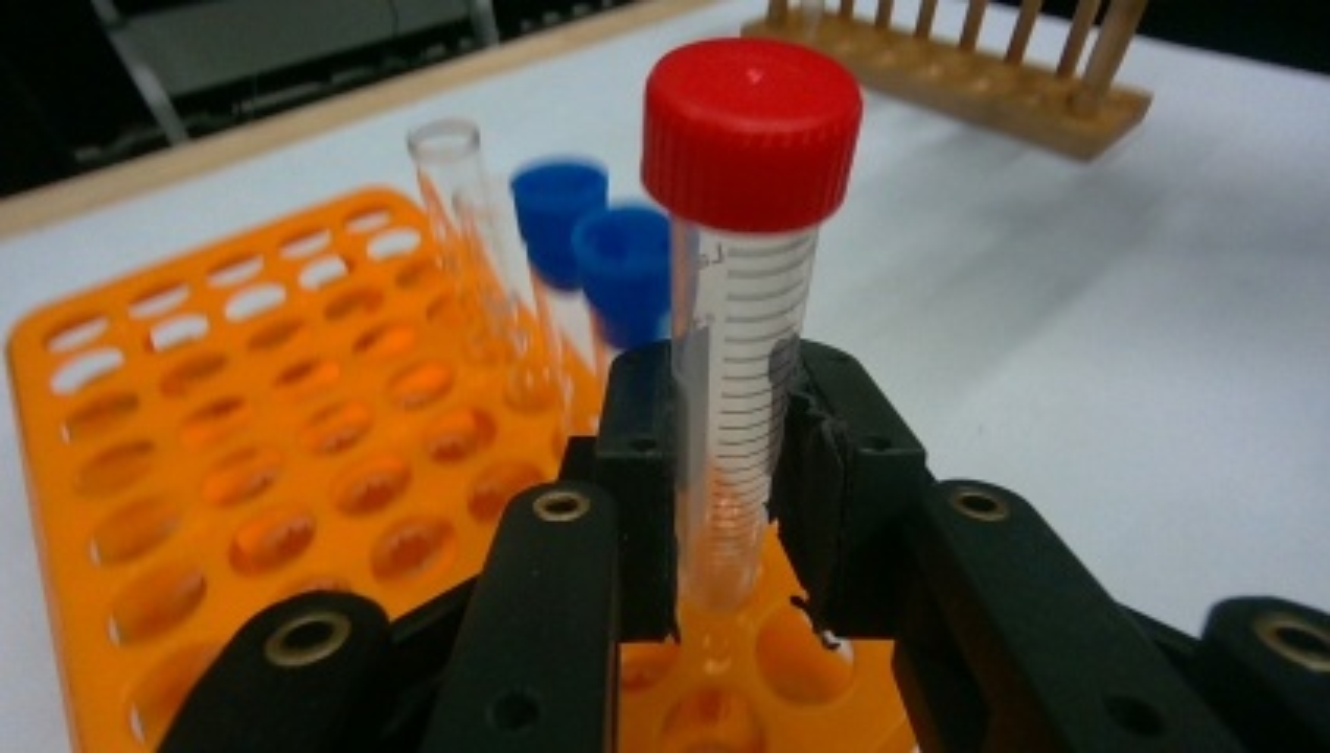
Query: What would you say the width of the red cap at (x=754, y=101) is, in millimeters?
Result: 16 mm
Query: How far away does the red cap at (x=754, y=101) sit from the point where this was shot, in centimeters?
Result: 5.0 cm
